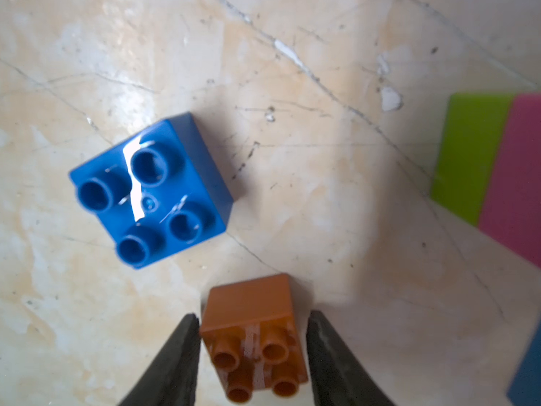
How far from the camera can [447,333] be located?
11.2 centimetres

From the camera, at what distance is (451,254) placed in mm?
97

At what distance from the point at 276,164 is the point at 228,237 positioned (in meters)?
0.03

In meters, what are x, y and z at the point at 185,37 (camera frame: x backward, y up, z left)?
(-0.067, 0.044, 0.024)

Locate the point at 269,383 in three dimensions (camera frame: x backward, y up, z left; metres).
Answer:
(-0.087, -0.058, 0.001)

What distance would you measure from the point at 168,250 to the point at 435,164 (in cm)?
8.8

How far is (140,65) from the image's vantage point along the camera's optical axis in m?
0.07

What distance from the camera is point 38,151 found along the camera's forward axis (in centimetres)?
7.6

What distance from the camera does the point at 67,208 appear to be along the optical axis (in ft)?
0.28

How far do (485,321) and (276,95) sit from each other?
0.395ft

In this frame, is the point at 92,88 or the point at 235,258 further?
the point at 235,258

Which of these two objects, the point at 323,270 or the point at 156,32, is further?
the point at 323,270

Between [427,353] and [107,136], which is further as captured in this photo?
[427,353]

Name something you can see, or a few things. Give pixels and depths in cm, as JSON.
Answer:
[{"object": "orange brick", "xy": [252, 338], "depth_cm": 8.1}]

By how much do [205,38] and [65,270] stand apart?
0.10 m

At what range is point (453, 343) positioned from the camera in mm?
114

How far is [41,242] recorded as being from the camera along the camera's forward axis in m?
0.09

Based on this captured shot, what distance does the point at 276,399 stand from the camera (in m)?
0.13
